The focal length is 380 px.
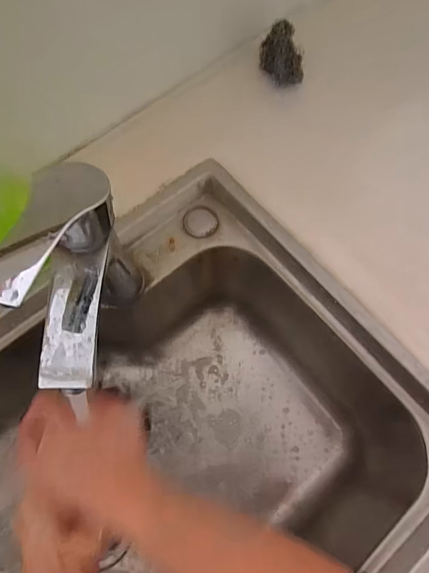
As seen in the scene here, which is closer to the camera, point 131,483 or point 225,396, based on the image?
point 131,483

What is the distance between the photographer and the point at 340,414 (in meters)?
0.52

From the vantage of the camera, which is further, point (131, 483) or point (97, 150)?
point (97, 150)

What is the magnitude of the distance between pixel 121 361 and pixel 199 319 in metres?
0.13

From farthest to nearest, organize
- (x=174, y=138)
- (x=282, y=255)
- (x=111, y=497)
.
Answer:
(x=174, y=138) → (x=282, y=255) → (x=111, y=497)

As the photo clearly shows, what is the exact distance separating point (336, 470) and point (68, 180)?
47.8 centimetres

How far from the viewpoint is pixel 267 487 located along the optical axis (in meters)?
0.52

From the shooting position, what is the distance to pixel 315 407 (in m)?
0.54

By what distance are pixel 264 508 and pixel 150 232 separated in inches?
15.55

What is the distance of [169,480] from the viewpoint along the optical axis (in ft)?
1.72

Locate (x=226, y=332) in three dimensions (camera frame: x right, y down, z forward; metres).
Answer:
(0.019, 0.069, 0.586)

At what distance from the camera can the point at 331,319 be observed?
1.336ft

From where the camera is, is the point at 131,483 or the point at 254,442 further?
the point at 254,442

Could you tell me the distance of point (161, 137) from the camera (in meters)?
0.47

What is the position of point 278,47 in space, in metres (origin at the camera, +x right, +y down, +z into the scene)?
(0.078, -0.290, 0.467)

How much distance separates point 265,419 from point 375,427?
14.6 centimetres

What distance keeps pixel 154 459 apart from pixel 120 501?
0.838ft

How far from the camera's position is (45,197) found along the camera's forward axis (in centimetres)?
27.0

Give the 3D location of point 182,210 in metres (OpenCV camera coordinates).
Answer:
(-0.037, -0.088, 0.445)

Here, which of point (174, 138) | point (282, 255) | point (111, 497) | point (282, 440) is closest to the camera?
point (111, 497)

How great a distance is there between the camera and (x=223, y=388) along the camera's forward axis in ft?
1.84

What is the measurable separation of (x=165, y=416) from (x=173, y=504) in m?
0.27

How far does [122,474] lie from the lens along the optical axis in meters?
0.30
